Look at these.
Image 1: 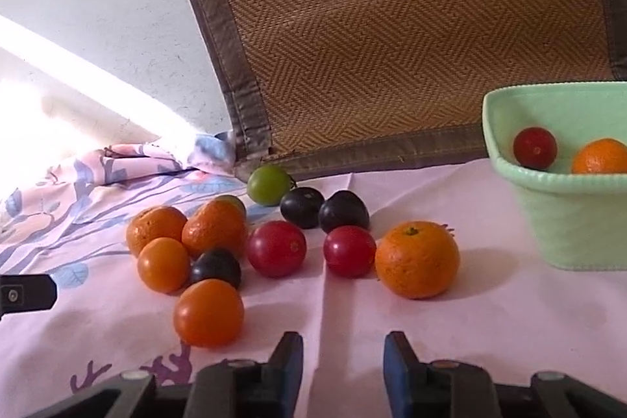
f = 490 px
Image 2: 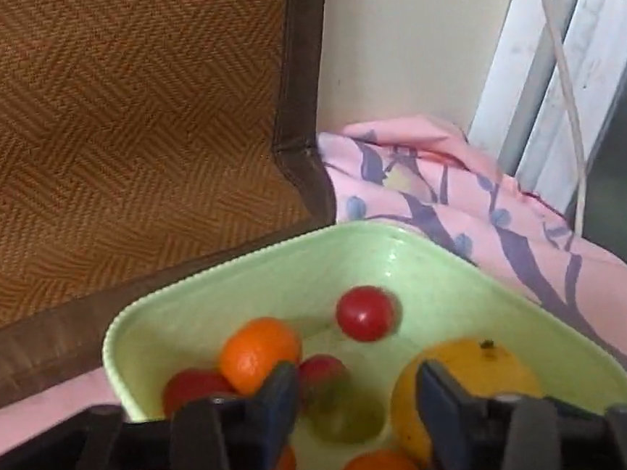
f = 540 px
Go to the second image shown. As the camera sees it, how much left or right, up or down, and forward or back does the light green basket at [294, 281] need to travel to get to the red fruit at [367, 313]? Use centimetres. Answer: Right by 3.5 centimetres, down by 1.7 centimetres and forward by 0.6 centimetres.
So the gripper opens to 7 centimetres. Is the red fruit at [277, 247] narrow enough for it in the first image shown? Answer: Yes.
